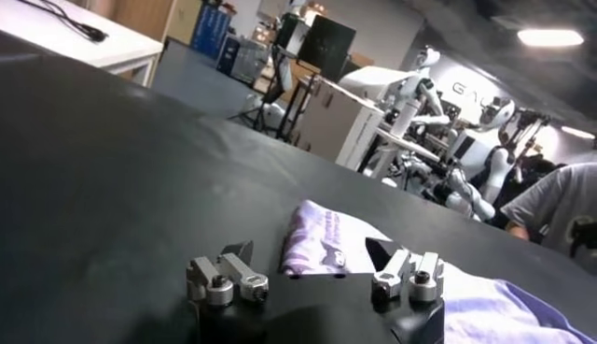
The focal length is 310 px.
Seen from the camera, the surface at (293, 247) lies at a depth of twenty-two centimetres.
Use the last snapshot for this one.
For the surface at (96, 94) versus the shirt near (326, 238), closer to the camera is the shirt near (326, 238).
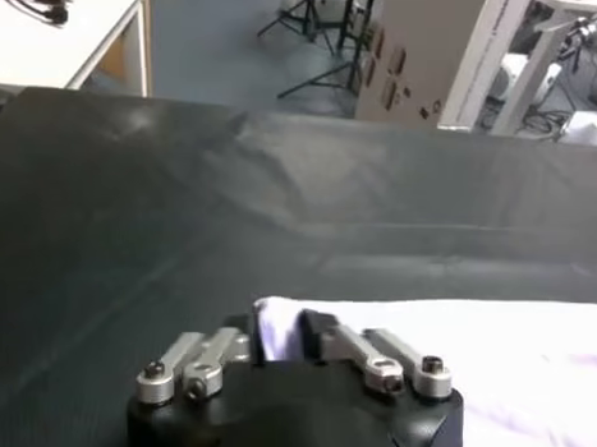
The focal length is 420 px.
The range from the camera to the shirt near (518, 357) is twenty-six centimetres.
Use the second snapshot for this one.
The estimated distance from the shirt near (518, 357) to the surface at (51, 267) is twenty-eight centimetres.
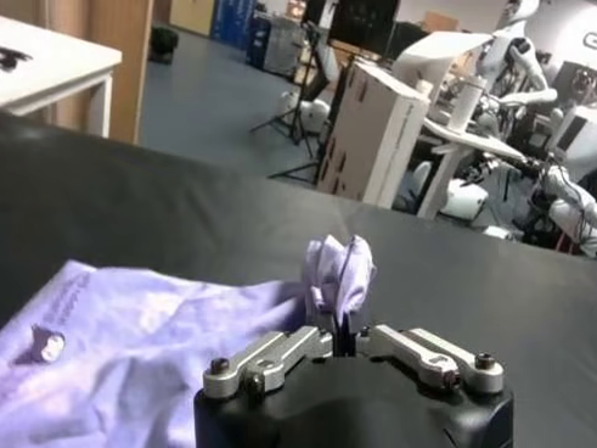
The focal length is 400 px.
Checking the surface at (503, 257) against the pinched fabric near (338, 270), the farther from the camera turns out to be the surface at (503, 257).
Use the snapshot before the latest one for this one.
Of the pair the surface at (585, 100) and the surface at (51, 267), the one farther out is the surface at (585, 100).
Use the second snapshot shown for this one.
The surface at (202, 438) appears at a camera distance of fourteen centimetres.
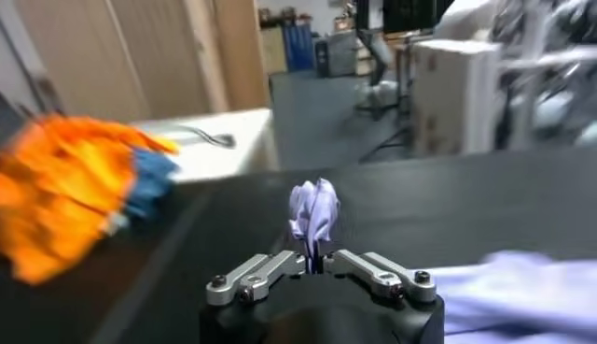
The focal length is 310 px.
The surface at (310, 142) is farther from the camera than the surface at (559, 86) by one hundred twenty-five centimetres.
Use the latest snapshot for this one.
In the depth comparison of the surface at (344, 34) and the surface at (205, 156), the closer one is the surface at (205, 156).
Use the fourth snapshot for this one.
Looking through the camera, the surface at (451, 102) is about one hundred thirty-four centimetres away.
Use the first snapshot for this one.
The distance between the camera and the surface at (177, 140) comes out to thirty-seven centimetres.
